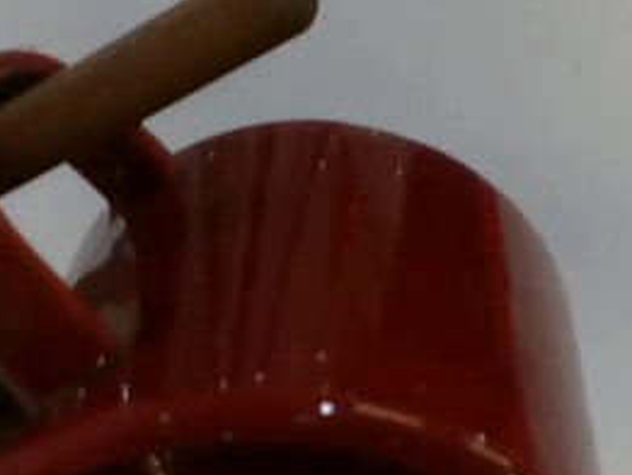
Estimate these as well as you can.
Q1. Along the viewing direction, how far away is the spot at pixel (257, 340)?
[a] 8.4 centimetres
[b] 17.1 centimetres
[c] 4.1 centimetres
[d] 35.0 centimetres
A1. b

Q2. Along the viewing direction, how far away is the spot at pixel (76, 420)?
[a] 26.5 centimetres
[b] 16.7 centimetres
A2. b

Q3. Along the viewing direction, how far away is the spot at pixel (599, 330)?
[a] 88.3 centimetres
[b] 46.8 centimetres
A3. b

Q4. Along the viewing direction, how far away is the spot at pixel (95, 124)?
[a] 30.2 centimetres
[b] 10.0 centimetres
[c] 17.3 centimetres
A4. c

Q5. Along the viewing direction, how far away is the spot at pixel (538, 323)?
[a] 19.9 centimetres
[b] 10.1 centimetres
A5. a

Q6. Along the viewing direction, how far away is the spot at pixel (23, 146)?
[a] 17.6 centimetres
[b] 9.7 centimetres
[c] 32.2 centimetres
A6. a

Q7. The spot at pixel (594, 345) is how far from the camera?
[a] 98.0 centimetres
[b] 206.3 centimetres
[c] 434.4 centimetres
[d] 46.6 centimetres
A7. d

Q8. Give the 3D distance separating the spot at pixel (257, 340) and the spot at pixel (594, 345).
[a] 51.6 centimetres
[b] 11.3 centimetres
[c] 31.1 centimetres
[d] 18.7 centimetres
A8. c

